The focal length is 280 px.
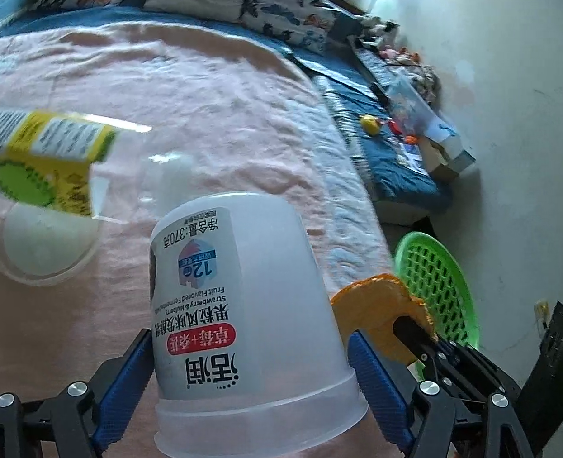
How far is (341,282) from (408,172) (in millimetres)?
1150

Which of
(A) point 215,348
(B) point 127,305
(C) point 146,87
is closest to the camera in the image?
(A) point 215,348

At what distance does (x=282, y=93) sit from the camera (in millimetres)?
371

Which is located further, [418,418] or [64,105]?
[64,105]

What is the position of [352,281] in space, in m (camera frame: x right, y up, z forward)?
(0.067, -0.047, 0.252)

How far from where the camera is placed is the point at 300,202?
0.27 metres

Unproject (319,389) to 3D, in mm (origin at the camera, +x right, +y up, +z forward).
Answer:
(14, -52, 80)

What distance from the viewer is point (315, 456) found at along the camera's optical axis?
15.2 centimetres

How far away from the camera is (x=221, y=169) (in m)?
0.24

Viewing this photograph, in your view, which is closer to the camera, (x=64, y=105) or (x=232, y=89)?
(x=64, y=105)

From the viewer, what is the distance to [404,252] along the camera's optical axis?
37.6 centimetres

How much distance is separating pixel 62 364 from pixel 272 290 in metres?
0.14

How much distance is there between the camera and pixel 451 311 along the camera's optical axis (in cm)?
46.4

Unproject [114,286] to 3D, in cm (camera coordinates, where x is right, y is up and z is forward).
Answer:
(-10.4, -3.4, 15.0)

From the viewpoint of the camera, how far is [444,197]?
1345 millimetres

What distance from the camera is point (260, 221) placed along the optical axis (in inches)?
4.19

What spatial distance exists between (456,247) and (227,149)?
5.171 ft

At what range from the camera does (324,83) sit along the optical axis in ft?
4.27

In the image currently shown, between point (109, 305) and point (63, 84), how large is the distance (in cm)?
25.4

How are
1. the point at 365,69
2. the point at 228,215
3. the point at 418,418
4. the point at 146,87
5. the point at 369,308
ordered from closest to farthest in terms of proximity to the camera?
the point at 418,418 → the point at 228,215 → the point at 369,308 → the point at 146,87 → the point at 365,69

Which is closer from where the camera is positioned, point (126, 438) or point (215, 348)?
point (215, 348)

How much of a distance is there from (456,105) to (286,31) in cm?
113.1

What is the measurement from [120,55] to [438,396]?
0.42 metres
